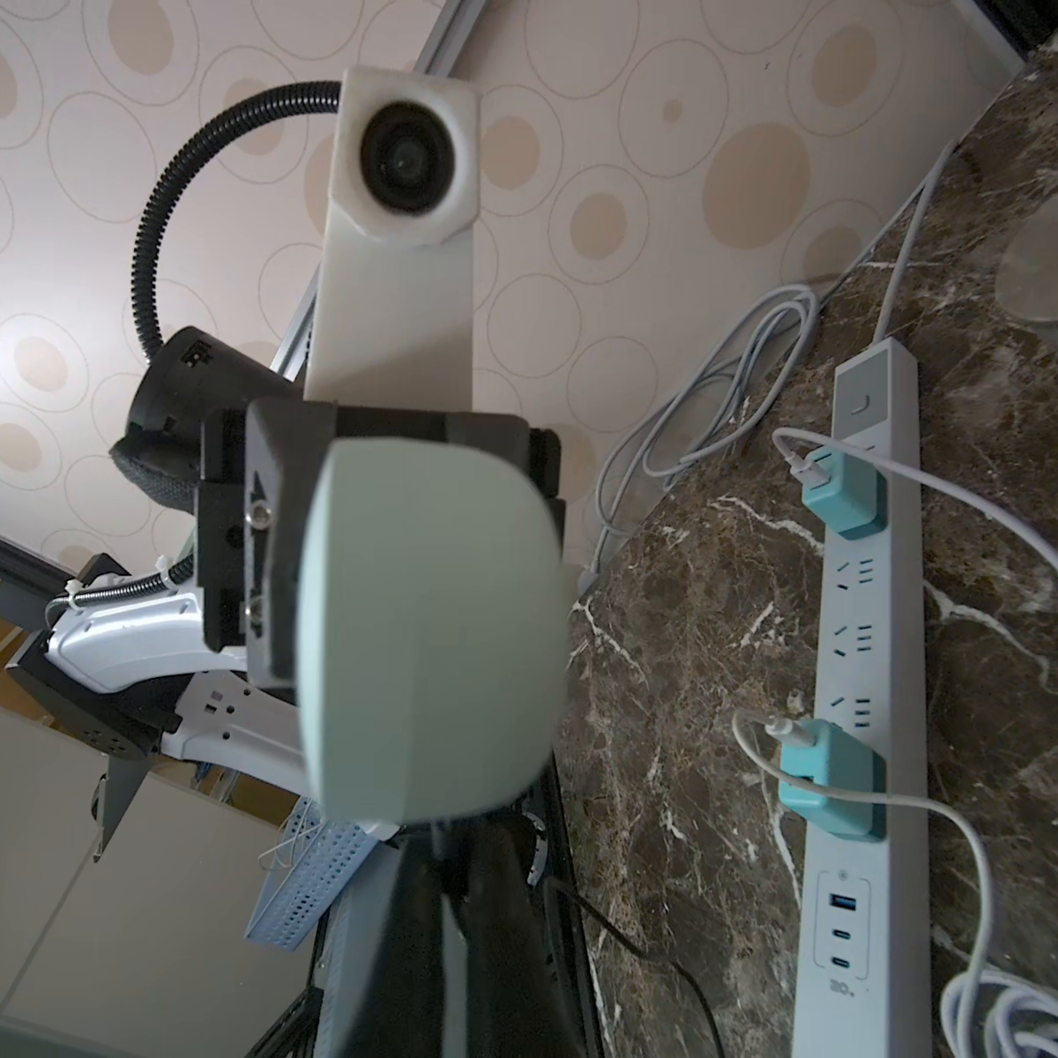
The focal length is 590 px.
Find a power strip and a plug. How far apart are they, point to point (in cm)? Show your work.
Power strip: at (867, 1004), depth ~ 25.9 cm
Plug: at (849, 497), depth ~ 35.0 cm
Difference in the image plane ~ 21.7 cm
Depth difference = 35.0 - 25.9 = 9.1 cm
Total distance = sqrt(difference in the image plane**2 + depth difference**2) = sqrt(21.7**2 + 9.1**2) = 23.5 cm
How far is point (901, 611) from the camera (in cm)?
33.8
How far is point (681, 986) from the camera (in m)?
0.372
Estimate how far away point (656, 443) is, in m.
0.698
